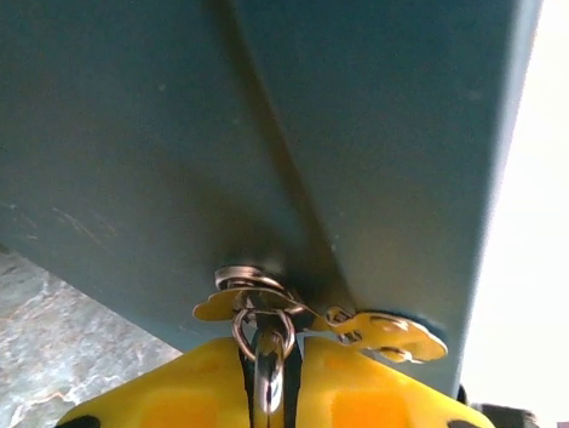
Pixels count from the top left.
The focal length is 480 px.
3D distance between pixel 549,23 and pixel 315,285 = 67.0 centimeters
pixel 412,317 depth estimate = 7.8 centimeters
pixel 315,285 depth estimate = 7.7 centimeters
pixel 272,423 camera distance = 7.1 centimeters
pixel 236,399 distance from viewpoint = 6.9 centimeters
